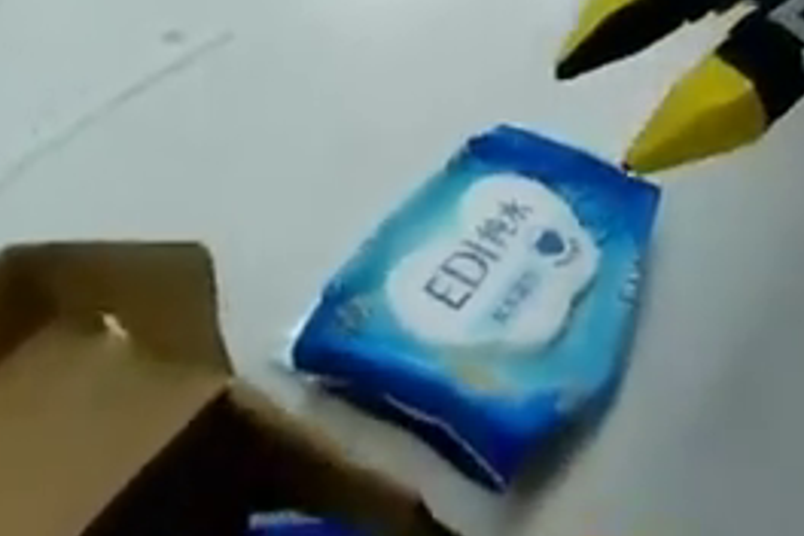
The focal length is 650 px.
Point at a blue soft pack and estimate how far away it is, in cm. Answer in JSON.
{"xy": [476, 327], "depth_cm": 25.1}
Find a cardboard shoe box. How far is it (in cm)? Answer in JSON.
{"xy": [56, 433], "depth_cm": 18.3}
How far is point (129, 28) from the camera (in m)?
0.469
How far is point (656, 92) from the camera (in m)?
0.452
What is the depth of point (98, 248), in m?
0.201
